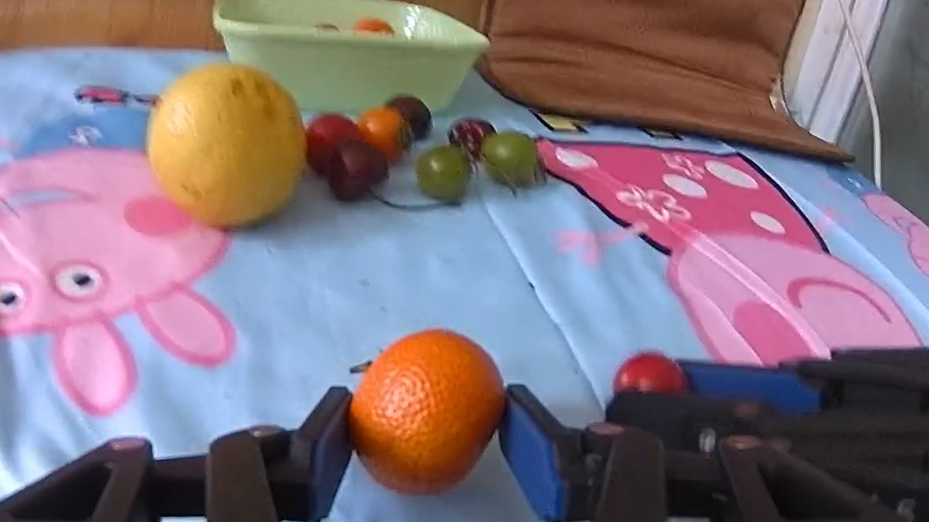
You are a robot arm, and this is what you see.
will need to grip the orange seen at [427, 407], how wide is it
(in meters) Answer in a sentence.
The true width of the orange seen at [427, 407] is 0.031 meters.

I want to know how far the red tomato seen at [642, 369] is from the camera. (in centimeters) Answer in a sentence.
Along the camera's viewing axis, the red tomato seen at [642, 369] is 18.8 centimeters out.

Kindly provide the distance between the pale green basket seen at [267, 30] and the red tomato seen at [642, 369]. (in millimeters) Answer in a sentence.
A straight line from the pale green basket seen at [267, 30] to the red tomato seen at [642, 369] would be 260 millimeters long.

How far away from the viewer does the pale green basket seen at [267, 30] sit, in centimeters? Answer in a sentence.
The range from the camera to the pale green basket seen at [267, 30] is 32.1 centimeters.

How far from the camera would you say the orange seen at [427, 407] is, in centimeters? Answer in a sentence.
From the viewpoint of this photo, the orange seen at [427, 407] is 12.9 centimeters away.

